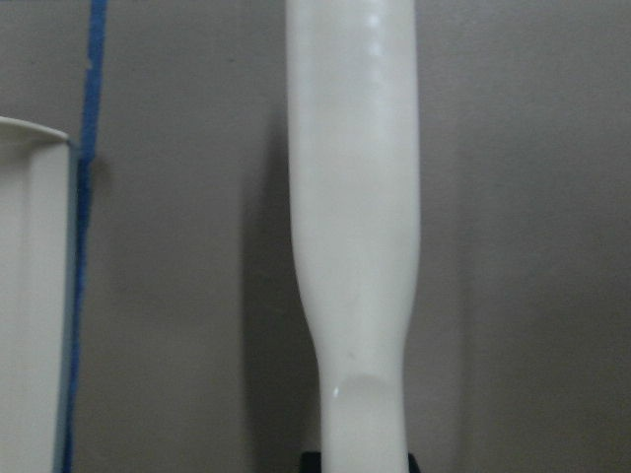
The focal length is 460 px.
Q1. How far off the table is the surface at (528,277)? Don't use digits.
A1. zero centimetres

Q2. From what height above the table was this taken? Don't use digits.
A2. twenty-six centimetres

